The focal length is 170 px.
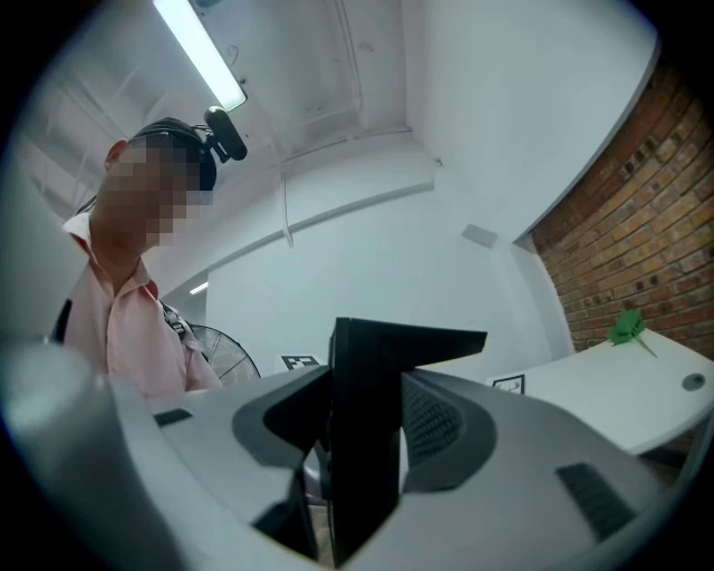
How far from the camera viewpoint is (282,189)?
1411mm

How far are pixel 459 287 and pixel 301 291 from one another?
102.4 cm

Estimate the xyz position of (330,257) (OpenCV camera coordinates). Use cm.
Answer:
(-22.0, -17.6, 115.4)

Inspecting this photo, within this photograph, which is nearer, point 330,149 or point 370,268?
point 370,268

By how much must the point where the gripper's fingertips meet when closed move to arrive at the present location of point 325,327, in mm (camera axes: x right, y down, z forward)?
(-224, 228, 908)

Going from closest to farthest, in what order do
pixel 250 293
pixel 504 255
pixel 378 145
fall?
pixel 504 255 < pixel 250 293 < pixel 378 145

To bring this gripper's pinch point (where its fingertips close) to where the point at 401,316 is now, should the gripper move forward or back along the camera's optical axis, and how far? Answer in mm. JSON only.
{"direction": "forward", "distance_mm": 858}

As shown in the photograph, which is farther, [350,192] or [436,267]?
[350,192]

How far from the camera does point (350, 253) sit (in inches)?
44.84

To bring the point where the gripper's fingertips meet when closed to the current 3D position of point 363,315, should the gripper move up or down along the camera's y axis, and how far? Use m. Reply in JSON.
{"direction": "down", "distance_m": 0.145}

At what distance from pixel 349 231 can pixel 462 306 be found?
0.905m

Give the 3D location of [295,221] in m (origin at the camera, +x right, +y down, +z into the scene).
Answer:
(-0.540, -0.489, 1.256)

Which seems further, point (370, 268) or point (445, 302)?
point (370, 268)

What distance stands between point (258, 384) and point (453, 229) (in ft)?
4.255

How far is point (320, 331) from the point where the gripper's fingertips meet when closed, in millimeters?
974

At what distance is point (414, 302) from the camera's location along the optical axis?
97.7 cm

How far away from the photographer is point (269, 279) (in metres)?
1.186

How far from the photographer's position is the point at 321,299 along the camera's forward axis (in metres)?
1.073

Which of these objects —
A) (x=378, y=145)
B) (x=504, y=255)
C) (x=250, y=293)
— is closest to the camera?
(x=504, y=255)

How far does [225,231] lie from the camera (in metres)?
1.398

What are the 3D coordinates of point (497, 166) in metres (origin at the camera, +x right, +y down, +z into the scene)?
(0.780, -0.671, 0.705)

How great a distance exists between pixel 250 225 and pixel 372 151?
134.4 cm

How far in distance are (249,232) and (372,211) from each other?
3.610ft

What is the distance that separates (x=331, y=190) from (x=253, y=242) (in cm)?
79.8

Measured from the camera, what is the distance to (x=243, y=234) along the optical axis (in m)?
1.330

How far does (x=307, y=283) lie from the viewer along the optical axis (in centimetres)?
112.2

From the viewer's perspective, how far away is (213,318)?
1.181 metres
